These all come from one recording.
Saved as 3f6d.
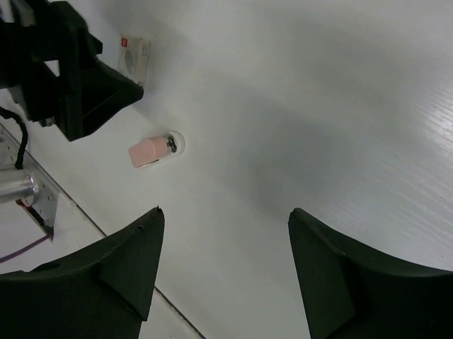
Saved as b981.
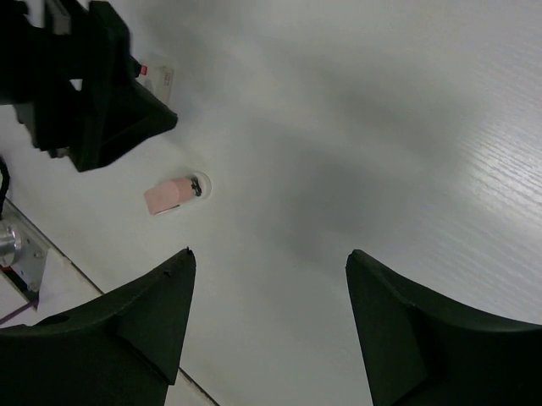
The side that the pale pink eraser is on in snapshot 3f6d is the left.
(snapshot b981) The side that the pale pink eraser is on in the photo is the left.
